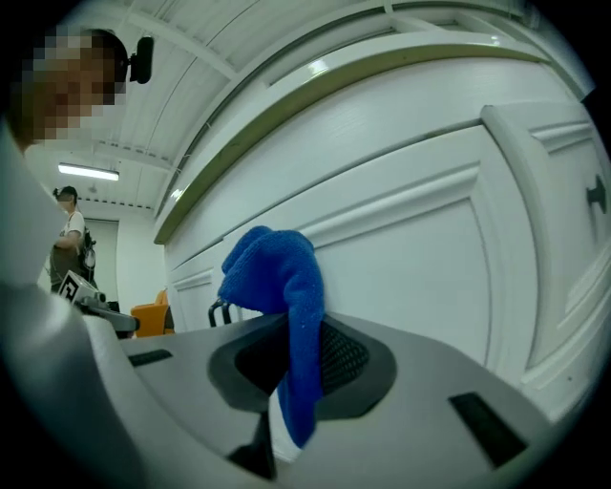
depth reading for the door panel at pixel (410, 278):
9 cm.
pixel (326, 364) depth (from camera):
8 cm.
cloth pixel:
(282, 292)
